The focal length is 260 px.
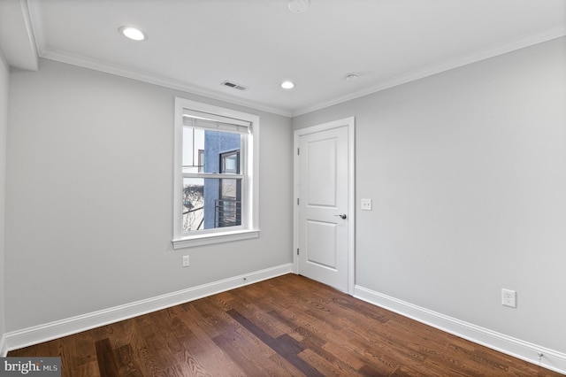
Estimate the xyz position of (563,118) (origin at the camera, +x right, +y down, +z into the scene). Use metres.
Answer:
(1.94, -0.49, 1.83)

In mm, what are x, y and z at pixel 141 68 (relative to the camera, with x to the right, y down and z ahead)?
(-1334, -1133, 2494)

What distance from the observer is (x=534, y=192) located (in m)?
1.93

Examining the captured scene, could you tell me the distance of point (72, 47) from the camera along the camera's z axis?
6.91 feet

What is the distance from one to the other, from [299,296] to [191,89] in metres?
2.64

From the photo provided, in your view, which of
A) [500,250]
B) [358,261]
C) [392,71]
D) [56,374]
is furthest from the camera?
[358,261]

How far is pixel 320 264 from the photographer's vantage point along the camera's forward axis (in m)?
3.54

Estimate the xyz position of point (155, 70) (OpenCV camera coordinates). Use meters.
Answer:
(-1.23, -1.13, 2.53)

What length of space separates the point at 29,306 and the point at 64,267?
13.4 inches

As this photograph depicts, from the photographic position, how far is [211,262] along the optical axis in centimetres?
312

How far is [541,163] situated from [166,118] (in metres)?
3.27

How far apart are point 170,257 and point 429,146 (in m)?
2.84

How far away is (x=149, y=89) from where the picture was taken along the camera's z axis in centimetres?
267

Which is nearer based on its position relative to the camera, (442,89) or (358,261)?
(442,89)

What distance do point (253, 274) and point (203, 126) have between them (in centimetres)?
198

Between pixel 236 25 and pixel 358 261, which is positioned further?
pixel 358 261

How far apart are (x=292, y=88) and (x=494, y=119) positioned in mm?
1899

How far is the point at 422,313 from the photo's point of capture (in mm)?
2500

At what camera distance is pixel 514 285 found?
2023 millimetres

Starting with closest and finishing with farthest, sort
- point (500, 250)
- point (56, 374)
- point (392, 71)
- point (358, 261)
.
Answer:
point (56, 374)
point (500, 250)
point (392, 71)
point (358, 261)

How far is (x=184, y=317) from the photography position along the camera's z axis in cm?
256

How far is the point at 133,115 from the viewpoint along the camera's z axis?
2582 mm
